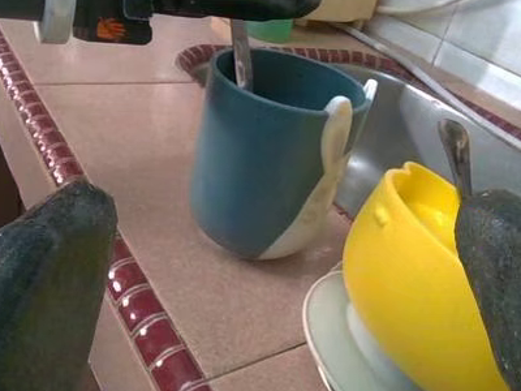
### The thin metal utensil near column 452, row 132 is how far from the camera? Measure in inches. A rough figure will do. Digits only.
11

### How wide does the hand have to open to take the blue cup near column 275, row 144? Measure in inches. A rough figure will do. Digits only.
3

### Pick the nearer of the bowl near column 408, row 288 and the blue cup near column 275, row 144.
bowl

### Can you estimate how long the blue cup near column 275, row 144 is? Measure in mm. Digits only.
116

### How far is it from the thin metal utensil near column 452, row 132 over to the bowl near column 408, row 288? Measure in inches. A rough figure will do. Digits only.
6

